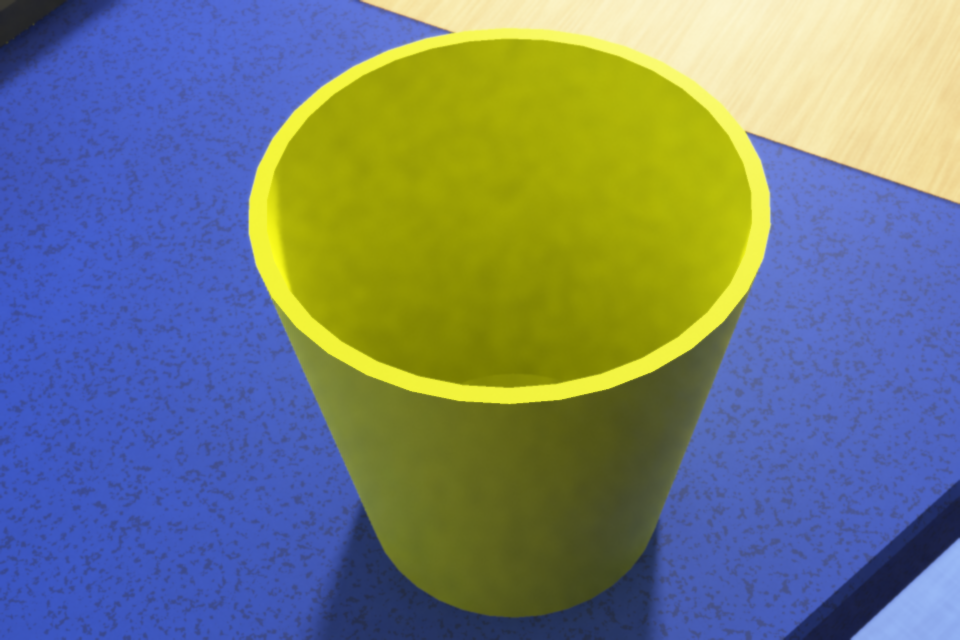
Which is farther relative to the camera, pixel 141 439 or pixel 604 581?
pixel 141 439

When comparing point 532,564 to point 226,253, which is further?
point 226,253

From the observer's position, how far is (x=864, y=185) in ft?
1.281

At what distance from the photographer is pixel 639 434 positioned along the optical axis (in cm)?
26.2

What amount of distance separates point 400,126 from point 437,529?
0.076 metres

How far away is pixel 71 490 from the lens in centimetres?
33.9

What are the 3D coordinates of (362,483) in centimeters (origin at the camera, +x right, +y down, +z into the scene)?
(-2.2, 3.0, 29.3)

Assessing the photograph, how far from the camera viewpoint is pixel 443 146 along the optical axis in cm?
30.8

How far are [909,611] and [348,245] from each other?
958 mm

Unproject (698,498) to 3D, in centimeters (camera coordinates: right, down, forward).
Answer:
(4.6, 3.7, 33.3)

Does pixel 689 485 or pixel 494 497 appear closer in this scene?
pixel 494 497

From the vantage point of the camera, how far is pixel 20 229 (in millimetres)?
389

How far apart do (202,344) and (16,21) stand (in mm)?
126

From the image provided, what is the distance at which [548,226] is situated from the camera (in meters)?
0.322

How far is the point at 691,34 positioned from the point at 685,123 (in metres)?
0.148

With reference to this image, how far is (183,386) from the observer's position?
1.168 feet

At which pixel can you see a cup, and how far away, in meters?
(511,279), 0.333 meters

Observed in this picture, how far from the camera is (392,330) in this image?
0.327 meters
